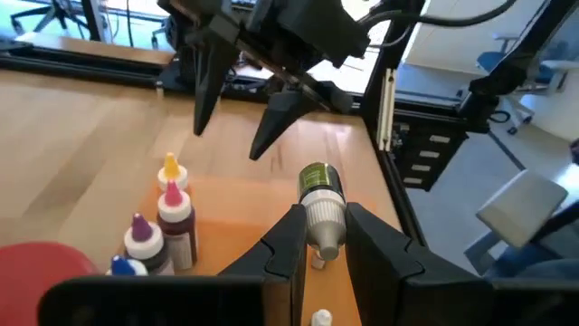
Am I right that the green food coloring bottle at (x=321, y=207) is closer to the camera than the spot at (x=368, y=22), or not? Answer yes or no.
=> Yes.
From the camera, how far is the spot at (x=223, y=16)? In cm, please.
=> 20.7 centimetres.
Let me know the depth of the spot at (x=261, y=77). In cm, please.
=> 63.4 centimetres.
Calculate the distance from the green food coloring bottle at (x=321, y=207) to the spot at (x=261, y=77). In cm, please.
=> 57.5 centimetres.
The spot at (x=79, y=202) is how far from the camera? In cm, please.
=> 35.6 centimetres.
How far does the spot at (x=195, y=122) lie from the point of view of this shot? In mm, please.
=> 235 millimetres.
